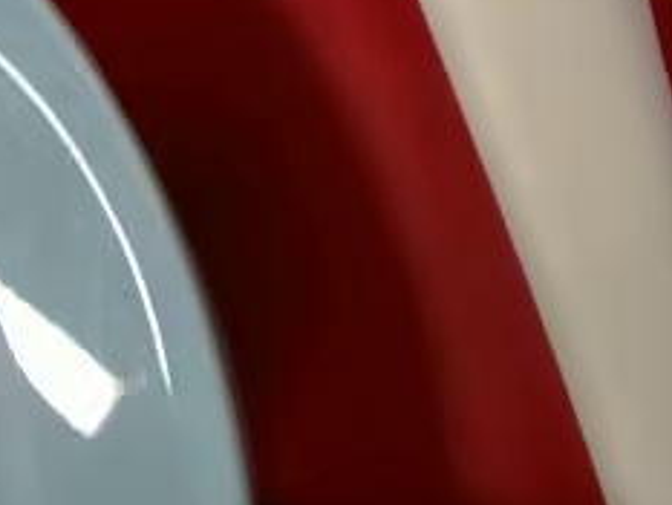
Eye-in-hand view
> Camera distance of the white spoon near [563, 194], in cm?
8.7
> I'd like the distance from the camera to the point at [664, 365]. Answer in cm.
8.5
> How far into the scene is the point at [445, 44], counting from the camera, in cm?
9.2
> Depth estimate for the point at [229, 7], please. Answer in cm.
10.5
